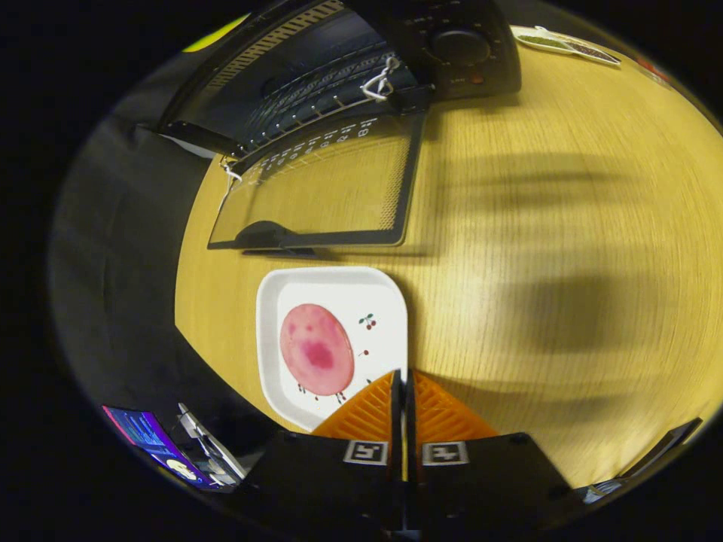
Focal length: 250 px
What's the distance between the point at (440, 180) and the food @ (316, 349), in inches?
6.4 in
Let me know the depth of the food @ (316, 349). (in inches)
6.9 in
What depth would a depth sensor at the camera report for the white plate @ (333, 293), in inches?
7.0 in
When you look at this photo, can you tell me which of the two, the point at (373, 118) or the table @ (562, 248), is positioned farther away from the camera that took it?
the point at (373, 118)
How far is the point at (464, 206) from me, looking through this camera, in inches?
5.3 in
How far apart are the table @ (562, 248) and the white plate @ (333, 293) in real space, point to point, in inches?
6.0 in
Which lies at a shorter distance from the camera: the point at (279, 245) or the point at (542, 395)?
the point at (542, 395)
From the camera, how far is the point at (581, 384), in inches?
3.2 in
